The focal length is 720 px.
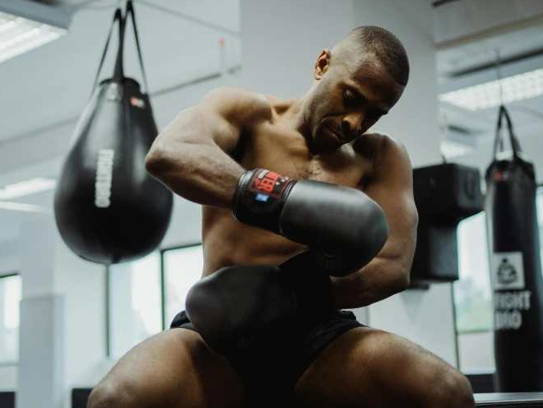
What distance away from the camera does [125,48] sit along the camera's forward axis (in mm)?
5262

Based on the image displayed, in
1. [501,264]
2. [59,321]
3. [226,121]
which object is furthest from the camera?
[59,321]

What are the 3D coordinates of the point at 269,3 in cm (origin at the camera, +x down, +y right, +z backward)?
(-97, -1, -348)

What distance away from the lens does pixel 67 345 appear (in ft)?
29.0

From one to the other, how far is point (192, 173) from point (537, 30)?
3.25 meters

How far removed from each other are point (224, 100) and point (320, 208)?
0.49 metres

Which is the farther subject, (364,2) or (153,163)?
(364,2)

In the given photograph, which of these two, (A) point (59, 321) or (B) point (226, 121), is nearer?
(B) point (226, 121)

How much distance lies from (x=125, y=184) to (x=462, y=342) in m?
5.53

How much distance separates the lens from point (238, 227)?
5.54 feet

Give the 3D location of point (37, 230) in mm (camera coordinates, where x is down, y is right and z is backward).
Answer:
(343, -2966, -9164)

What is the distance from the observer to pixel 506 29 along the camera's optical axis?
13.4 feet

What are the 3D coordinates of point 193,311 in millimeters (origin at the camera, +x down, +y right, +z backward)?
(212, -155, -1424)

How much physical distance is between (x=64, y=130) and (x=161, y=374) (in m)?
5.82

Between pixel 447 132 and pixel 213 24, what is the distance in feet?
8.95

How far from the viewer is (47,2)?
4545 millimetres

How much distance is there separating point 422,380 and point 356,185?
56 centimetres

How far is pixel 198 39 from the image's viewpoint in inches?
201

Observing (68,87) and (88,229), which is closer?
(88,229)

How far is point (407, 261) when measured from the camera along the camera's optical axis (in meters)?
1.71

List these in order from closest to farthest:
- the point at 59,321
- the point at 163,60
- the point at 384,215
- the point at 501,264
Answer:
the point at 384,215, the point at 501,264, the point at 163,60, the point at 59,321

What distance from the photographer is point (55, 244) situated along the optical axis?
29.1 ft

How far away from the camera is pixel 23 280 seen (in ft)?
30.1
